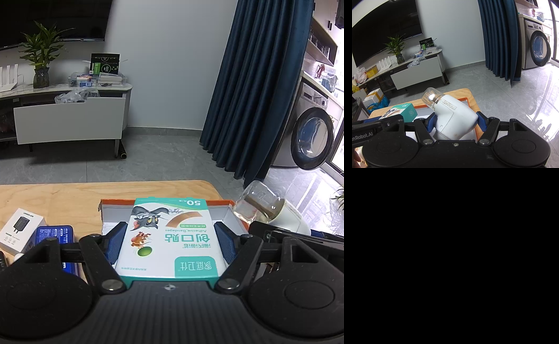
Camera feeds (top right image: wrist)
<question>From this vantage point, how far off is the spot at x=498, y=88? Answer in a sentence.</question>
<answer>The camera is separated from the spot at x=498, y=88 by 39.7 inches.</answer>
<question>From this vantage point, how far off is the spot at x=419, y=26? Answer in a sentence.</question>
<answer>The camera is separated from the spot at x=419, y=26 by 41.1 inches.</answer>
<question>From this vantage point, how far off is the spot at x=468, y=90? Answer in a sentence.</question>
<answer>The camera is separated from the spot at x=468, y=90 by 16.3 inches.</answer>
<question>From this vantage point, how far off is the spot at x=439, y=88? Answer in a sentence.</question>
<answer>The camera is separated from the spot at x=439, y=88 by 48.7 inches.</answer>
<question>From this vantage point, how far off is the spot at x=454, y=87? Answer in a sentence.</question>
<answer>The camera is separated from the spot at x=454, y=87 by 46.9 inches.</answer>
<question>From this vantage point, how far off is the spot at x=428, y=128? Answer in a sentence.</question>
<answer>The camera is separated from the spot at x=428, y=128 by 3.7 inches.</answer>
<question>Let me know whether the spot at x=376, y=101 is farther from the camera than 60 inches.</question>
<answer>no</answer>
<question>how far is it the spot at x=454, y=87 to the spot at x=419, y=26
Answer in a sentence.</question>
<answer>A string stretched from the spot at x=454, y=87 to the spot at x=419, y=26 would measure 39.1 inches.</answer>
